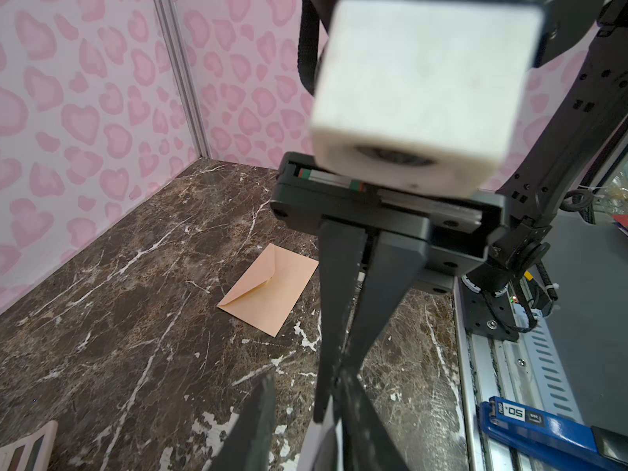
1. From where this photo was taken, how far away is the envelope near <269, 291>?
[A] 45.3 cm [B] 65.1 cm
[A]
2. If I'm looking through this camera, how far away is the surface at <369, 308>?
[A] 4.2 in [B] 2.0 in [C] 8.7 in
[A]
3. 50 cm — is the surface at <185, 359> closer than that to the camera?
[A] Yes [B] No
[A]
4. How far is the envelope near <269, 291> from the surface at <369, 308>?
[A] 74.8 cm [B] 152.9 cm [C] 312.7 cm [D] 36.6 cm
[D]
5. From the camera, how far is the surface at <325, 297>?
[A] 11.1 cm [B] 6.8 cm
[A]
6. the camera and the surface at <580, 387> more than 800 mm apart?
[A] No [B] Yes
[A]
